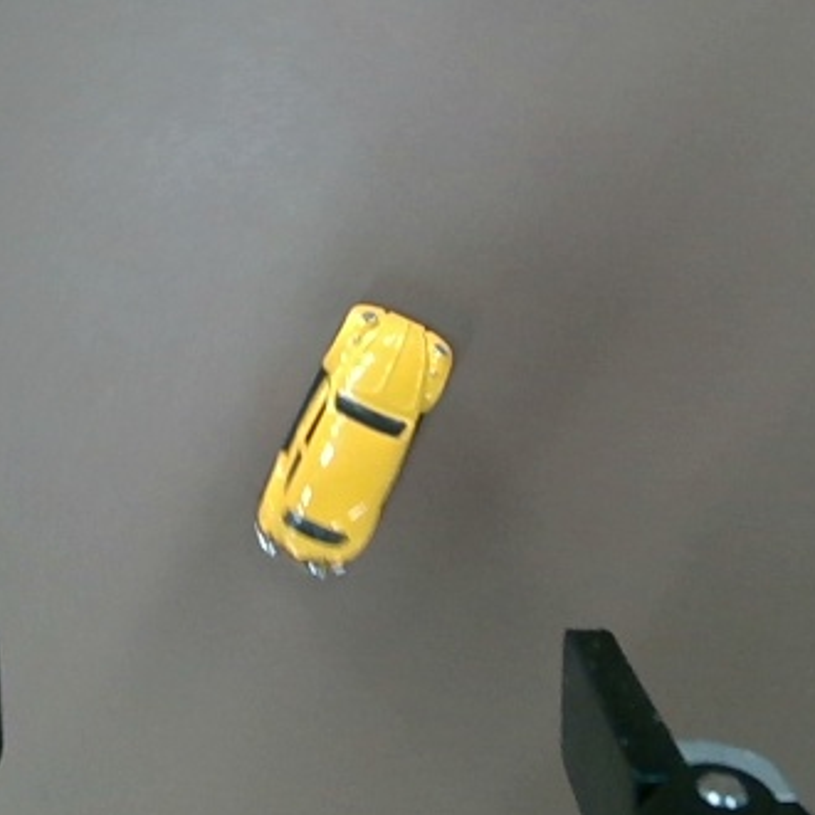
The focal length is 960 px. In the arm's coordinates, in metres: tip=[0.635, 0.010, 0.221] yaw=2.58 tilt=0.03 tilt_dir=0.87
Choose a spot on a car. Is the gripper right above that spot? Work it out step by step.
Car: at (381, 374)
Going straight down, the gripper lands at: (320, 374)
Error right in the picture ≈ 0.024 m
Error up in the picture ≈ 0.003 m
Picture right, in the arm's axes = (cos(yaw), sin(yaw)) = (cos(2.58), sin(2.58)) = (-0.846, 0.533)
Picture up, in the arm's axes = (-sin(yaw), cos(yaw)) = (-0.533, -0.846)
Move = error right * picture right + error up * picture up = 0.024 * (-0.846, 0.533) + 0.003 * (-0.533, -0.846) = (-0.022, 0.010) m
New position = tip + move = (0.635, 0.010) + (-0.022, 0.010) = (0.613, 0.020) m
Length of the move = sqrt((-0.022)^2 + 0.010^2) = 0.024 m
Lined up (within 0.02 m)? 0.024 >= 0.02, so no
